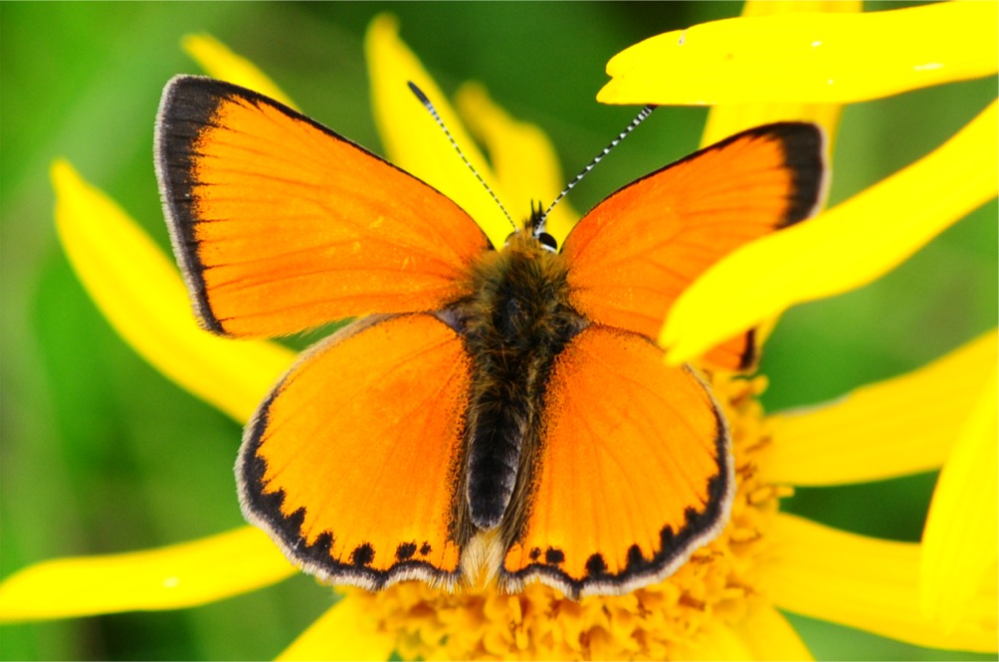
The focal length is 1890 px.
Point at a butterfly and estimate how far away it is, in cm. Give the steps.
Position in the image: (465, 351)
Edge pixels: (175, 251), (729, 436)
Span in the image = √((729 - 175)² + (436 - 251)²) = 584 px
True span ≈ 2.8 cm
Depth = focal length · true span / span in the image = 1890 · 2.8 / 584 = 9.1 cm
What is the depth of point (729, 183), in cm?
8.1
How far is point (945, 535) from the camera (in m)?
0.076
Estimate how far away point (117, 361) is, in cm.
12.2
